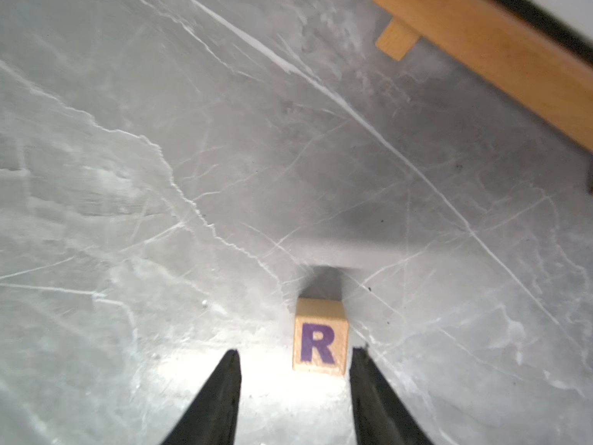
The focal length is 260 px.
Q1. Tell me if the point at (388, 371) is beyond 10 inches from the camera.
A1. No

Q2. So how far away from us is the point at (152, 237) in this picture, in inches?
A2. Approximately 6.8 inches

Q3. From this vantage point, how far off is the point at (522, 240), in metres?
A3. Approximately 0.167 metres

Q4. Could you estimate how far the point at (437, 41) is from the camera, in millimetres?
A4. Approximately 123 millimetres

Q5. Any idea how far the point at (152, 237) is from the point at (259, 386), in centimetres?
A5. Approximately 11.9 centimetres

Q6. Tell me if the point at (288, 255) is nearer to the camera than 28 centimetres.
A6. Yes

